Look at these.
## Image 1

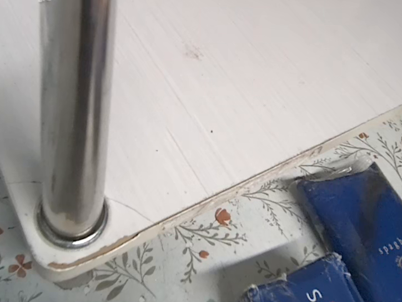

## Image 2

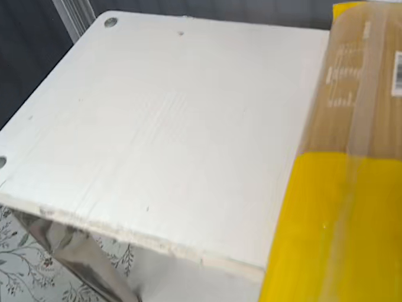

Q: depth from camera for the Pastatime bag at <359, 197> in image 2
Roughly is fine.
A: Approximately 8 inches.
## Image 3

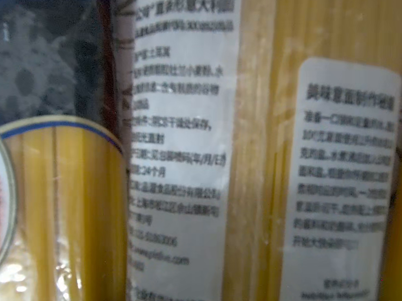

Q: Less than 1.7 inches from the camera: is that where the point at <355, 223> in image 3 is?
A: nope
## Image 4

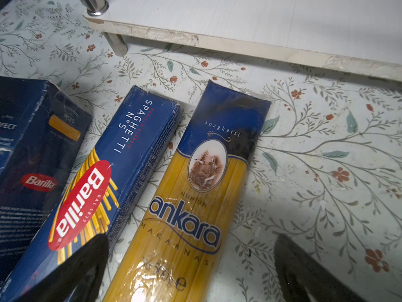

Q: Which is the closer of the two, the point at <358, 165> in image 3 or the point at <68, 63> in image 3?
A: the point at <358, 165> in image 3
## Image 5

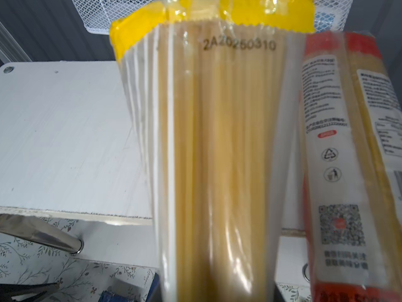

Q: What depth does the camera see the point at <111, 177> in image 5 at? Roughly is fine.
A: It's 8 inches away.
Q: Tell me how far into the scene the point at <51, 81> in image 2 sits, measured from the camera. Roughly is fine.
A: The camera is 14 inches from the point at <51, 81> in image 2.
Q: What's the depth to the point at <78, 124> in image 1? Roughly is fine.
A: About 4 inches from the camera.
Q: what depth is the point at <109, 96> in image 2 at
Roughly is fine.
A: The point at <109, 96> in image 2 sits about 13 inches away.
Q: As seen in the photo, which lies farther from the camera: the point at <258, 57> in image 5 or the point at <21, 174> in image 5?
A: Looks like the point at <21, 174> in image 5.
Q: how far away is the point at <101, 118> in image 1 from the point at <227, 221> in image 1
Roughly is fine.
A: Approximately 7 inches.
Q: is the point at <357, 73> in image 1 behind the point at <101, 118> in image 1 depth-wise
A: yep
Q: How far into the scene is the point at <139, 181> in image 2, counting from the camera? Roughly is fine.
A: 11 inches or so.
